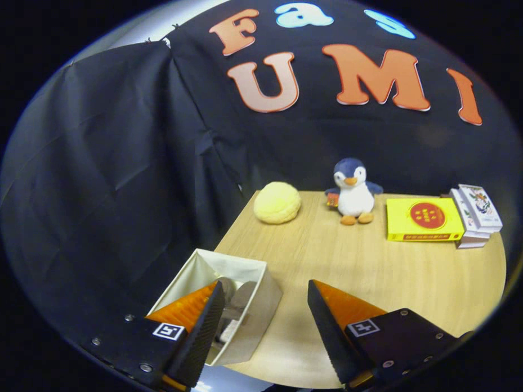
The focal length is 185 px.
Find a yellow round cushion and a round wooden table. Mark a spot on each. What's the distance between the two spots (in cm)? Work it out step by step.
Yellow round cushion: at (277, 202), depth ≈ 59.5 cm
Round wooden table: at (376, 270), depth ≈ 39.0 cm
Gap in the image plane ≈ 32.1 cm
Depth gap = 59.5 − 39.0 = 20.5 cm
Distance = √(gap in the image plane² + depth gap²) = √(32.1² + 20.5²) = 38.1 cm
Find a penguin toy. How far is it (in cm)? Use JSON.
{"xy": [352, 192], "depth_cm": 51.5}
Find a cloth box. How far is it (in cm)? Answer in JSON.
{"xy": [258, 304], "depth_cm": 28.9}
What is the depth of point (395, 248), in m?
0.416
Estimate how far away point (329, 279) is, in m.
0.419
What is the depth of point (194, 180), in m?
0.929
